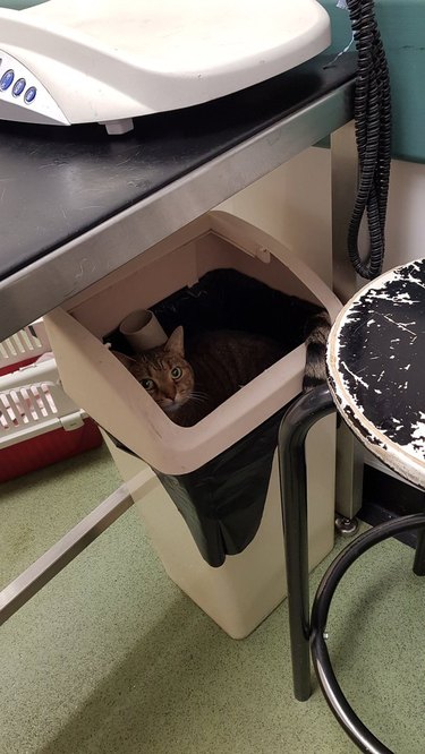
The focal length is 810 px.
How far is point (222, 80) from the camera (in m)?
0.866
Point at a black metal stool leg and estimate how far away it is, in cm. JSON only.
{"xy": [299, 523], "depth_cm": 103.5}
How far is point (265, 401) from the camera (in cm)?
107.3
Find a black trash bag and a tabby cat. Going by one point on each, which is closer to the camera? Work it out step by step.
Black trash bag: at (249, 457), depth ≈ 112.9 cm
Tabby cat: at (217, 367), depth ≈ 134.6 cm
Compare the depths: 112.9 < 134.6
Closer: black trash bag
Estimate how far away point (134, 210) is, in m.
0.820
